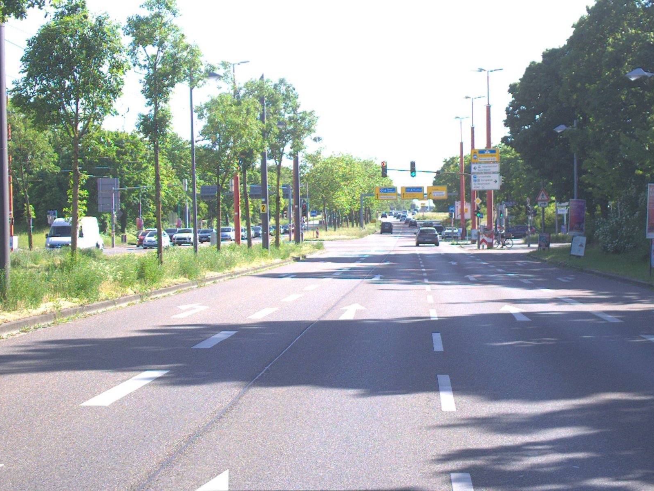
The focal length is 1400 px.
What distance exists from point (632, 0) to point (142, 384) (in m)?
44.9

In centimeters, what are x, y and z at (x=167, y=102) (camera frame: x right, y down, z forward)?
(-432, -382, 3783)

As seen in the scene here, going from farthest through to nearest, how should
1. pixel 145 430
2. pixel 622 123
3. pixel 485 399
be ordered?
pixel 622 123
pixel 485 399
pixel 145 430

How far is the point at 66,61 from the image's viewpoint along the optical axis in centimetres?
2826

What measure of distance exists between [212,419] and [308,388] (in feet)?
7.09

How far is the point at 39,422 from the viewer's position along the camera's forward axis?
424 inches

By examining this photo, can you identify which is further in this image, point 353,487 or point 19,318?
point 19,318

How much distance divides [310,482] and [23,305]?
14214mm

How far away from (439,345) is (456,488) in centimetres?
986

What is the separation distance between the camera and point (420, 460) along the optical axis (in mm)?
9108

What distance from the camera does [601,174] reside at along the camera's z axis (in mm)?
69372

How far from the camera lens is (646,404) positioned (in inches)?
478

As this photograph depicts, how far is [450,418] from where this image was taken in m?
11.2

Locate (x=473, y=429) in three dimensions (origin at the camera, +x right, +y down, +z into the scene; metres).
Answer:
(1.10, 1.37, 10.52)

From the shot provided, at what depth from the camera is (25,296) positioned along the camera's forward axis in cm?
2187

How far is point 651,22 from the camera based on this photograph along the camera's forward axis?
53.6 metres

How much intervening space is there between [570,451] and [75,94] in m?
20.8

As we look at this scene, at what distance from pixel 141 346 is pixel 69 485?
931 centimetres

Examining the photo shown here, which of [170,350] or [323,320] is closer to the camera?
[170,350]

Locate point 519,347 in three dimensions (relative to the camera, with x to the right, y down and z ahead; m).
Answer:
(2.45, 1.28, 17.85)

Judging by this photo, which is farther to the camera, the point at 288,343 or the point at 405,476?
the point at 288,343

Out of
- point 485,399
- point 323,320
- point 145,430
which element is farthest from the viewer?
point 323,320

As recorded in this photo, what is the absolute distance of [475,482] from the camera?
8347 mm
